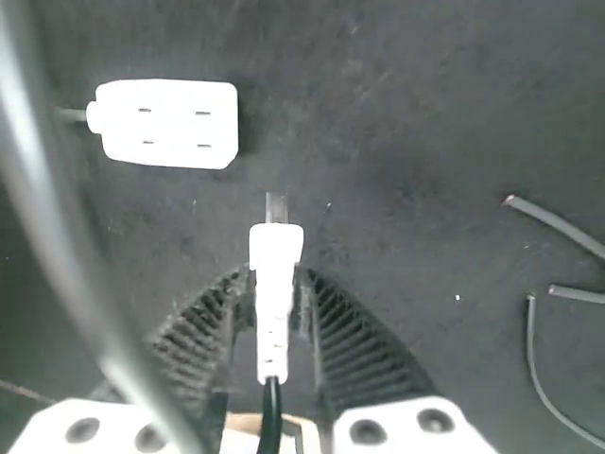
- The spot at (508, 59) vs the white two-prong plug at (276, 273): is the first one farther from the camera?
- yes
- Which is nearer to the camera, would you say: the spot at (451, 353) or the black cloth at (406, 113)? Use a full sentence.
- Comparing the spot at (451, 353) with the black cloth at (406, 113), the nearer to the camera is the black cloth at (406, 113).
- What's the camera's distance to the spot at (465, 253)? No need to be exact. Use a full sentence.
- From the viewpoint of this photo, the spot at (465, 253) is 19 cm away.
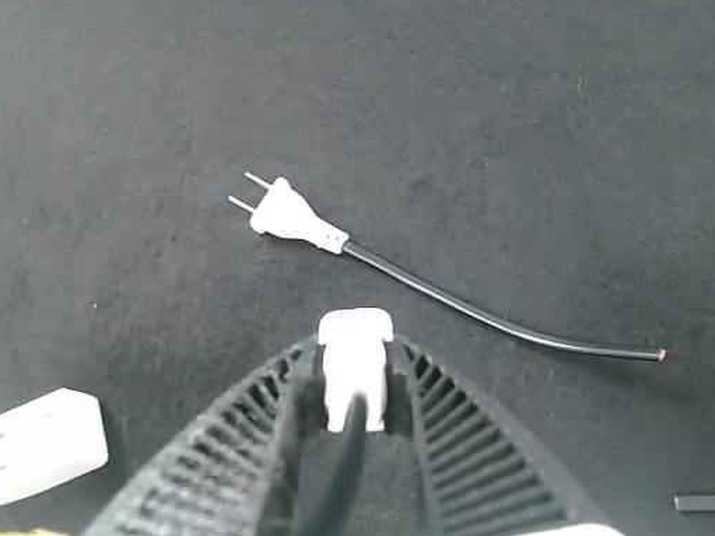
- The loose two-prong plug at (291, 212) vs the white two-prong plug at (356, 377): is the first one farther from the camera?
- yes
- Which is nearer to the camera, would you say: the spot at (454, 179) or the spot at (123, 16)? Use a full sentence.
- Comparing the spot at (454, 179) with the spot at (123, 16), the nearer to the camera is the spot at (454, 179).
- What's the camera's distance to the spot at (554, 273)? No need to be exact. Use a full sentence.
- From the viewpoint of this photo, the spot at (554, 273) is 24 cm away.
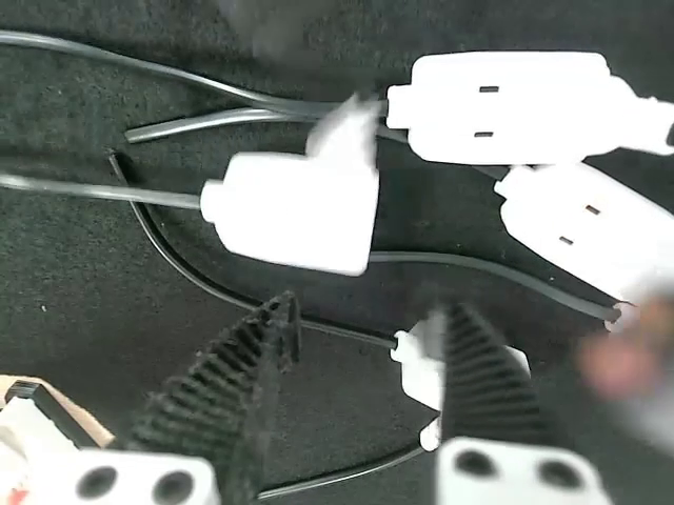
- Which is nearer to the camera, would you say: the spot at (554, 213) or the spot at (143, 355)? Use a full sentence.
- Comparing the spot at (554, 213) with the spot at (143, 355), the nearer to the camera is the spot at (554, 213).
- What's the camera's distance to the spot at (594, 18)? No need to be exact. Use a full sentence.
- From the viewpoint of this photo, the spot at (594, 18) is 14 cm away.
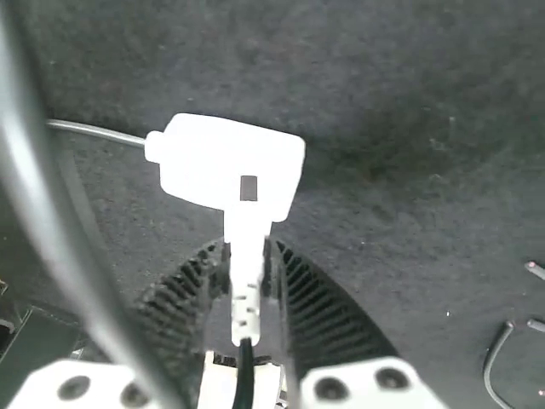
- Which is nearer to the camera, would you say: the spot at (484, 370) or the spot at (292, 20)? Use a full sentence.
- Comparing the spot at (484, 370) with the spot at (292, 20), the nearer to the camera is the spot at (292, 20).
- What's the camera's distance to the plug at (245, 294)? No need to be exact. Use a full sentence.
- From the viewpoint of this photo, the plug at (245, 294) is 13 cm away.
